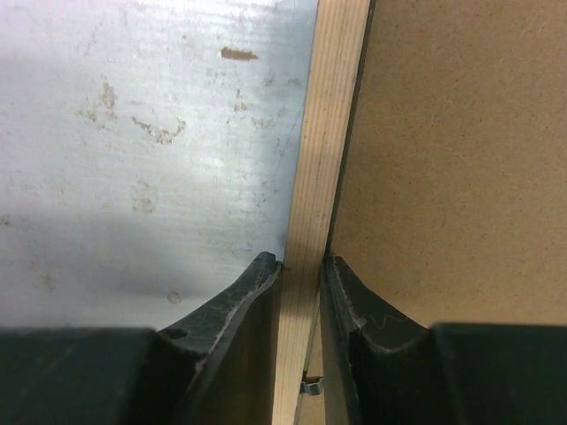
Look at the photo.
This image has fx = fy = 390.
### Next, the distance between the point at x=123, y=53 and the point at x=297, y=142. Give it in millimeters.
approximately 68 mm

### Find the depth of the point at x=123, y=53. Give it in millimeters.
approximately 137 mm

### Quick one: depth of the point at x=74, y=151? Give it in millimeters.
approximately 154 mm

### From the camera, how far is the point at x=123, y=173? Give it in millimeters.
approximately 156 mm

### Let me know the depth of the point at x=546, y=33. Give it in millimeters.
approximately 115 mm

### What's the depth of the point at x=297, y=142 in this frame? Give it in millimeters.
approximately 144 mm

